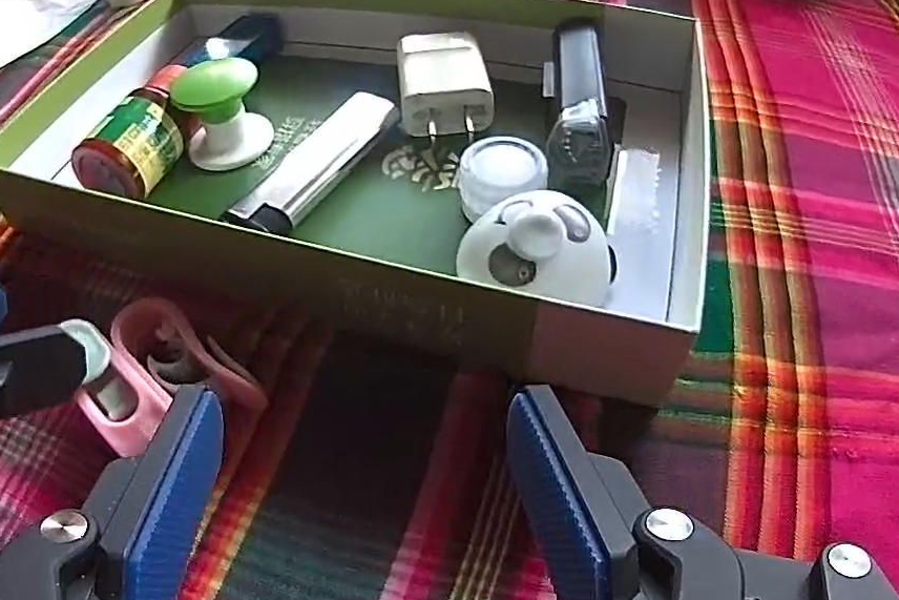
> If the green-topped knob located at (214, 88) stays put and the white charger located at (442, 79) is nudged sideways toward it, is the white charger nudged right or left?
left
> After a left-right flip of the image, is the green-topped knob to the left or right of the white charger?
right
